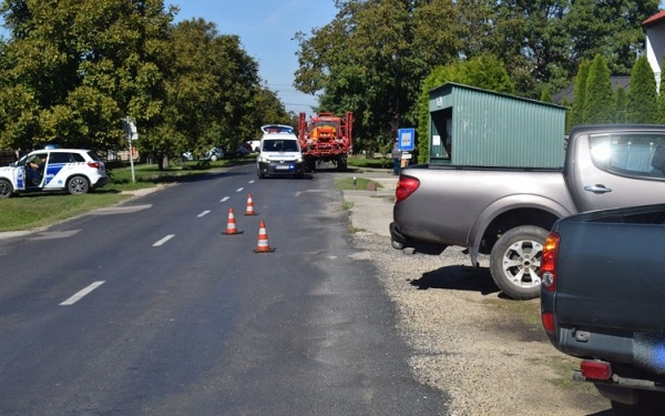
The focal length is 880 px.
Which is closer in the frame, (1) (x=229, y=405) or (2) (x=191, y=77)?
(1) (x=229, y=405)

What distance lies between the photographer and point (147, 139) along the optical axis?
1613 inches

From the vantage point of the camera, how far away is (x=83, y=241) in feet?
59.1

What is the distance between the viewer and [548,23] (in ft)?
221

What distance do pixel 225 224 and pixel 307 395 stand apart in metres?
13.7

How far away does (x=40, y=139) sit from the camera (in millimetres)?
36094

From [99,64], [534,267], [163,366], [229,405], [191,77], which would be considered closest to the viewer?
[229,405]

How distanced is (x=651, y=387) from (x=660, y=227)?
2.83ft

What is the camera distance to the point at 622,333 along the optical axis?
4.85 m

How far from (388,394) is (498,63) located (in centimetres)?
2857

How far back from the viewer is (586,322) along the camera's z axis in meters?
4.96

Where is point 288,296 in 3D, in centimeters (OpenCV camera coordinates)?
(-55, 111, 1107)

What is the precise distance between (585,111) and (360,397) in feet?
86.4

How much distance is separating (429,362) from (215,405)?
2.11 m

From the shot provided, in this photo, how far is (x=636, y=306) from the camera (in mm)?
4781

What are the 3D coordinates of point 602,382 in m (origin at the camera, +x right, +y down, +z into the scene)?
(1.49, 0.96, 4.88)

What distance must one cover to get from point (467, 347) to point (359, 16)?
43.5 m

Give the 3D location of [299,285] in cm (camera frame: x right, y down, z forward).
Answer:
(-44, 105, 1192)

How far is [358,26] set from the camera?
5119 cm

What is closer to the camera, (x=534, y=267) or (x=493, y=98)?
(x=534, y=267)

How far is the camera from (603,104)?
3064 centimetres

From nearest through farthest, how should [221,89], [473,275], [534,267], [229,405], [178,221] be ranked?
[229,405], [534,267], [473,275], [178,221], [221,89]

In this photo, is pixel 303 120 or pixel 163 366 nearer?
pixel 163 366
